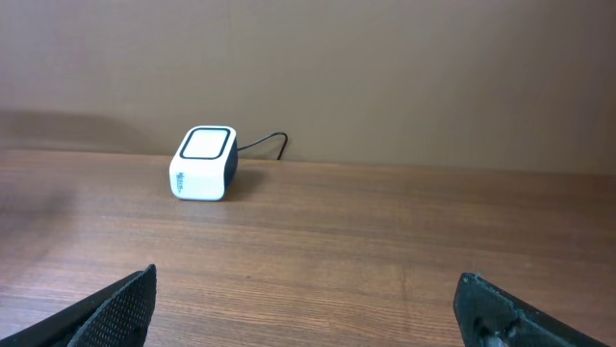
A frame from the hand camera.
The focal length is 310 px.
Camera distance of the white barcode scanner seen at (204, 162)? -> 485 mm
need width of the white barcode scanner seen at (204, 162) -> 104 mm
